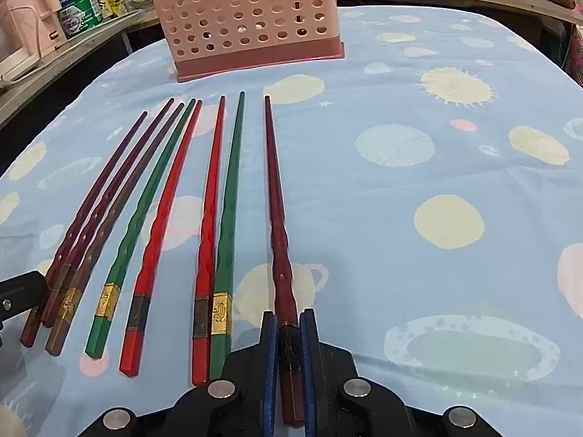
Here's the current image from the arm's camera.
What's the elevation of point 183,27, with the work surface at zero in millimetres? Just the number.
61
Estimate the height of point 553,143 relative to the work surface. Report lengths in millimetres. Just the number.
0
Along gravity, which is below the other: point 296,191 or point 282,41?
point 296,191
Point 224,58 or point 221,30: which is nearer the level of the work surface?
point 224,58
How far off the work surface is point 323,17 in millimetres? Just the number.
46
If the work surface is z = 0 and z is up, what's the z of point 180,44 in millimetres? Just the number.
43
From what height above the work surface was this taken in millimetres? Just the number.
122
